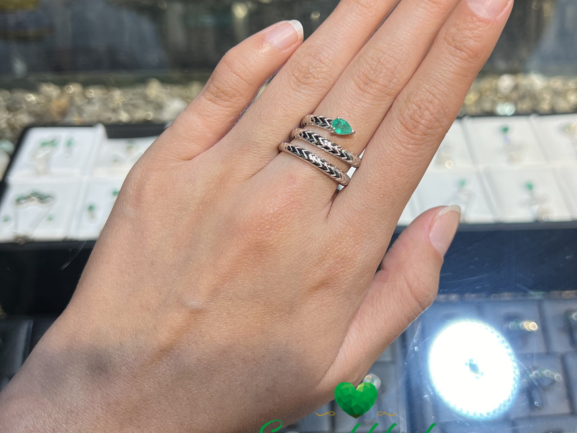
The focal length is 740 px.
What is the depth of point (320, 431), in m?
0.197
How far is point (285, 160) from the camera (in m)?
0.197
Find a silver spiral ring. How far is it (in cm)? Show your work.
Location: (326, 146)
Endpoints: (293, 129), (360, 162)
Apparent span = sqrt((360 - 293)^2 + (162 - 129)^2) = 75 px
Actual span ≈ 2.0 cm
Depth = focal length * actual span / apparent span = 740 * 2.0 / 75 = 19.7 cm
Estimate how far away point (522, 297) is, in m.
0.223
